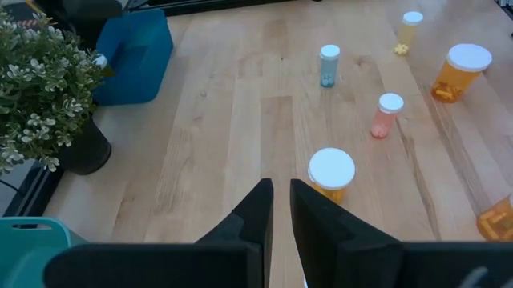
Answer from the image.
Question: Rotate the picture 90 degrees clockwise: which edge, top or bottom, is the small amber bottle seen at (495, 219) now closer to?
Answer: Bottom

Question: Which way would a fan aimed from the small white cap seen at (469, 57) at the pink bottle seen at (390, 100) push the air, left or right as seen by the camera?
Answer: Left

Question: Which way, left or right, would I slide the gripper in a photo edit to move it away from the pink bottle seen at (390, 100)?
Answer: Left

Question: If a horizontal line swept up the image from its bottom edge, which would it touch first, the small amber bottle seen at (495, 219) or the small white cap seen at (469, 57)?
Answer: The small amber bottle

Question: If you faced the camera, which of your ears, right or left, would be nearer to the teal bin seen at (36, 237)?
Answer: Right

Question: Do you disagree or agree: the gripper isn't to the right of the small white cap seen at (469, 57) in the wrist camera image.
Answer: Agree

